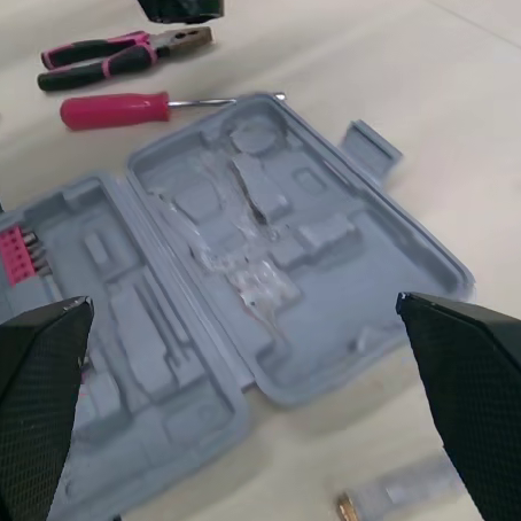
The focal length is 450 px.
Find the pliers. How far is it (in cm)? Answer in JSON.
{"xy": [134, 52], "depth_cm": 37.7}
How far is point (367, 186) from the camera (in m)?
0.267
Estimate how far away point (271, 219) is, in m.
0.273
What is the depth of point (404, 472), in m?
0.198
